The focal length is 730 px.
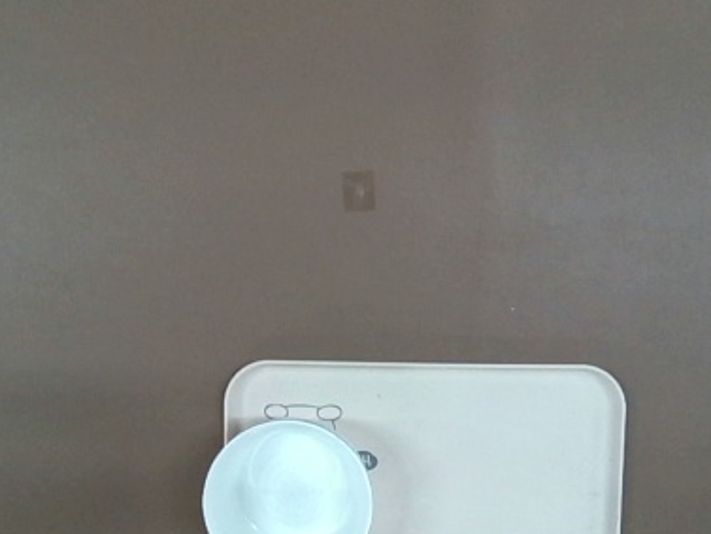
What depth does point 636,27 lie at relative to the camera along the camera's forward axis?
56.6 centimetres

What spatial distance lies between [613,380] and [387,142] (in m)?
0.250

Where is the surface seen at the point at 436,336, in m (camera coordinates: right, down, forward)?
(0.062, 0.054, 0.559)

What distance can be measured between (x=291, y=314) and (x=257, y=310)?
2.6cm

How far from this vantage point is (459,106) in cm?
56.5

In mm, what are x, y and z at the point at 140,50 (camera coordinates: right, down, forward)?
(-161, -162, 566)

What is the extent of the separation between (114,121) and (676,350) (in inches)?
18.23

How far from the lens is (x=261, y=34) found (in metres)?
0.567

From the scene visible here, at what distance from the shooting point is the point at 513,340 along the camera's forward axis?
0.558m

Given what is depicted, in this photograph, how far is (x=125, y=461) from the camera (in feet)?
1.822

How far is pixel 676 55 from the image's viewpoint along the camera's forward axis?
0.566 metres

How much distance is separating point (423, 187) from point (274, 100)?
13.0cm

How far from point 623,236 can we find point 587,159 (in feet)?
0.212

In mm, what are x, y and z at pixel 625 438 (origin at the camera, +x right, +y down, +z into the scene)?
(209, 133, 555)

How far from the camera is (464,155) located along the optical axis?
56.3cm

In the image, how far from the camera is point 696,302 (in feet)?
1.835

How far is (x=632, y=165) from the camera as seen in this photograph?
563mm

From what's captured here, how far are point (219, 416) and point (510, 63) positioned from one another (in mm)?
347
